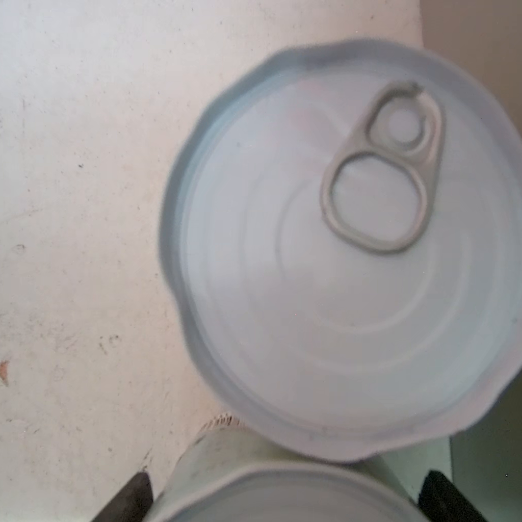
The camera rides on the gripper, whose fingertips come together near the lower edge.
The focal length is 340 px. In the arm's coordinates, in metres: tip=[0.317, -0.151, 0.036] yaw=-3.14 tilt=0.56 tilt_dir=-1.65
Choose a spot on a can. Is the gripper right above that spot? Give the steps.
Can: pixel (360, 166)
Spot straight below the gripper: (280, 498)
Error right in the picture ≈ 0.013 m
Error up in the picture ≈ 0.072 m
Picture right, in the arm's axes = (cos(yaw), sin(yaw)) = (cos(-3.14), sin(-3.14)) = (-1.000, -0.002)
Picture up, in the arm's axes = (-sin(yaw), cos(yaw)) = (0.002, -1.000)
Move = error right × picture right + error up × picture up = 0.013 × (-1.000, -0.002) + 0.072 × (0.002, -1.000) = (-0.013, -0.072) m
Goal = tip + move = (0.317, -0.151) + (-0.013, -0.072) = (0.304, -0.223) m
Distance to move = √((-0.013)² + (-0.072)²) = 0.073 m
Lined up (within 0.02 m)? 0.073 ≥ 0.02, so no
